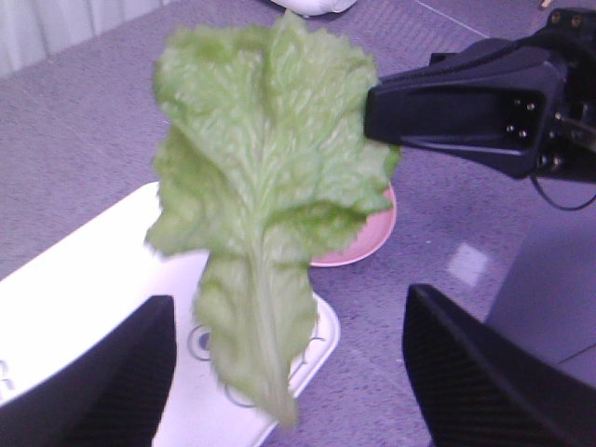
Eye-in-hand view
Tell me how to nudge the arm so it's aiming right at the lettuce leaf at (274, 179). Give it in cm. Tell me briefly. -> 0.5 cm to the left and 1.0 cm up.
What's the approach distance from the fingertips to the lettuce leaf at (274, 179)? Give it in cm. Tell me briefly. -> About 8.5 cm, forward only.
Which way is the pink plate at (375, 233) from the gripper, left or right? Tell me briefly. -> I'd say right.
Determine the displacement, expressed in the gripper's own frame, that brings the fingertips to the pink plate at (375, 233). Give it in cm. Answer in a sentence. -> The gripper should go 10.9 cm to the right, 15.9 cm down and 38.6 cm forward.
